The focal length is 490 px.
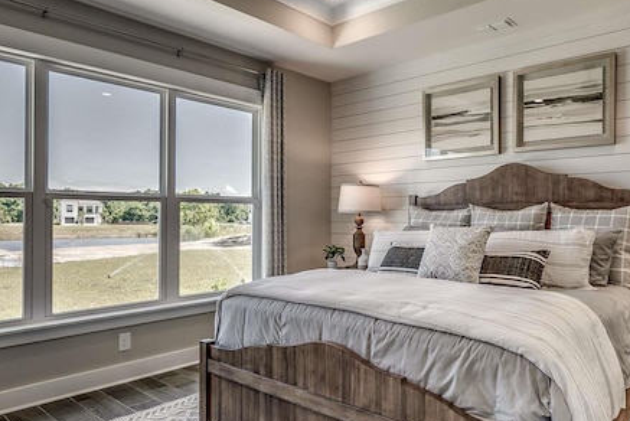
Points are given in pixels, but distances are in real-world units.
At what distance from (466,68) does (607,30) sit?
43.3 inches

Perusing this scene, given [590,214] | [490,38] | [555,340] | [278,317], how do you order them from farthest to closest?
[490,38], [590,214], [278,317], [555,340]

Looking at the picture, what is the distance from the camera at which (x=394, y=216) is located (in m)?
4.54

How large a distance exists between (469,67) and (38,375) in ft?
12.6

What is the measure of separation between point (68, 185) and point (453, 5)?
9.67 ft

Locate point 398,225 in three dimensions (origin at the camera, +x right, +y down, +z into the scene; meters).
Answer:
(0.78, 0.14, 4.48)

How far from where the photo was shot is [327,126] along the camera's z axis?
5.09 m

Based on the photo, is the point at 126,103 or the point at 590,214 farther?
the point at 126,103

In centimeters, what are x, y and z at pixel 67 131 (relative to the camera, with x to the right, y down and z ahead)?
(-171, -55, 361)

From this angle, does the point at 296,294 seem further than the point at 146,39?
No

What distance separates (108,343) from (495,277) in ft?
8.97

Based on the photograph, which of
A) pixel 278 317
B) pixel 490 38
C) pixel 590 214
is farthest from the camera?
pixel 490 38

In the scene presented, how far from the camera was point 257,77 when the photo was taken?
4516 mm

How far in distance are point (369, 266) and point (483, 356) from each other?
189 cm

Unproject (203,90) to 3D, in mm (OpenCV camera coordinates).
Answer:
(-917, -1012, 4213)

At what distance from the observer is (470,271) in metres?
2.69

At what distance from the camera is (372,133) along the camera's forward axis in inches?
186

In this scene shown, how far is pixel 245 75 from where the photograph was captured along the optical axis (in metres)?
4.43

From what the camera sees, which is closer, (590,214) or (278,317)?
(278,317)

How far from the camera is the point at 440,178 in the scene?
4187mm

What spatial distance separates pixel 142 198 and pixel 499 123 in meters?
2.89

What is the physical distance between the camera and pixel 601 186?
10.4ft

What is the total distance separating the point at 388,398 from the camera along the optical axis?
1863mm
